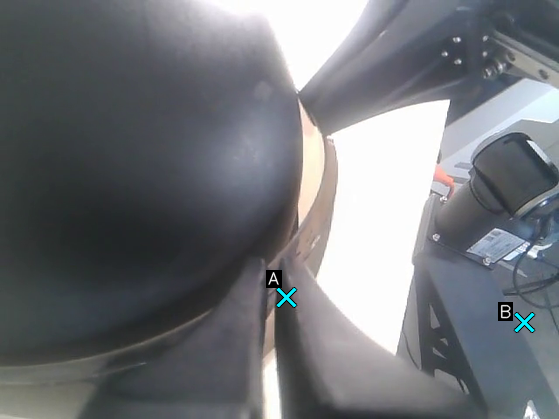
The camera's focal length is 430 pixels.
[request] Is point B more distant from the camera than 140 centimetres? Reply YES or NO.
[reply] NO
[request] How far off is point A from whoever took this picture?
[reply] That's 9.3 centimetres.
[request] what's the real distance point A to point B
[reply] That's roughly 59.8 centimetres.
